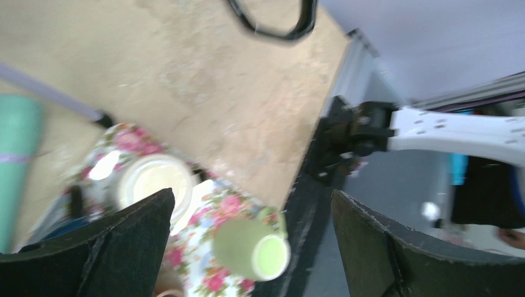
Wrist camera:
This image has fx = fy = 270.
If a caption for this image read 'the green mug is on the right, the teal cylinder at x=20, y=109 is on the left', would the caption contain an error?
[A] no
[B] yes
A
If the teal cylinder at x=20, y=109 were pushed to the left in the image, would it end up nearer the photo's centre?
[A] yes
[B] no
B
